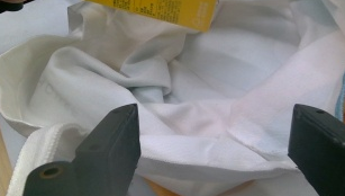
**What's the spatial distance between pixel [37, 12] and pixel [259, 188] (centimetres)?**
49.0

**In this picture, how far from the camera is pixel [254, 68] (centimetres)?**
23.3

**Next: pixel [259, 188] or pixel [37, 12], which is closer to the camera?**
pixel [259, 188]

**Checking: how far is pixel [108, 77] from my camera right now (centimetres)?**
21.3

